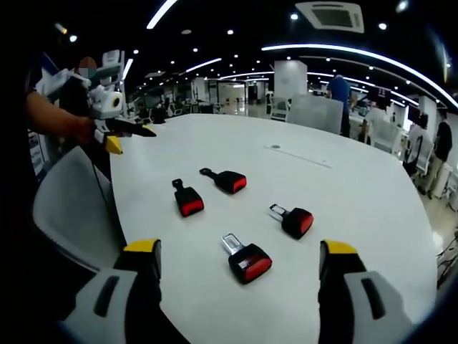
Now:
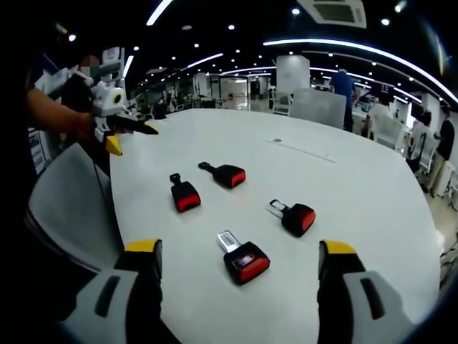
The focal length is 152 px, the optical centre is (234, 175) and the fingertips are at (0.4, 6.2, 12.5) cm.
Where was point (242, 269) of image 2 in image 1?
[246, 269]
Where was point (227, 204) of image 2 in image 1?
[229, 209]
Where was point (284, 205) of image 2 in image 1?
[283, 209]
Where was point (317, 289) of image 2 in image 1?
[318, 289]
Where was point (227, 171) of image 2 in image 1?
[228, 177]
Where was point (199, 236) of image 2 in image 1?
[203, 239]
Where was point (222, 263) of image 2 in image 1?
[226, 264]
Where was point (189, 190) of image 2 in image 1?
[193, 196]
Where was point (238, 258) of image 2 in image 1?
[242, 259]
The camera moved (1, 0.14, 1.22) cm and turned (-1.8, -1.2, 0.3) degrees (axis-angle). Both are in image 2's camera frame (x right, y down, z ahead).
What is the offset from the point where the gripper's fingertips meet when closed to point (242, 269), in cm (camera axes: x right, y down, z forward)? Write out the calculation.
Same point in image 1: (246, 269)
Lens distortion: too large to triangulate
Depth by eye ≈ 15.7 cm
Right of the camera ≈ 1.0 cm
Down from the camera ≈ 11.2 cm
From the fingertips = (right, down, depth) − fingertips = (1.0, 11.2, 15.7) − (0.4, 6.2, 12.5) = (0.6, 5.0, 3.2) cm
Between the fingers? no
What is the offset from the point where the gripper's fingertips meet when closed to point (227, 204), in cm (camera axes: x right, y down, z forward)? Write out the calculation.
Same point in image 1: (229, 209)
Lens distortion: small
Corrected for the turn = (229, 209) rotated by (1.8, 1.2, -0.3) degrees = (232, 204)
Shift in x = 232 − 227 = 5 px, too small to triangulate
Depth by eye ≈ 29.4 cm
Right of the camera = (x − centre x) × depth ÷ focal length = (227 − 234) × 29.4 ÷ 152 = -1.4 cm
Down from the camera = (y − centre y) × depth ÷ focal length = (204 − 175) × 29.4 ÷ 152 = 5.6 cm
From the fingertips = (right, down, depth) − fingertips = (-1.4, 5.6, 29.4) − (0.4, 6.2, 12.5) = (-1.8, -0.6, 16.9) cm
Between the fingers? no
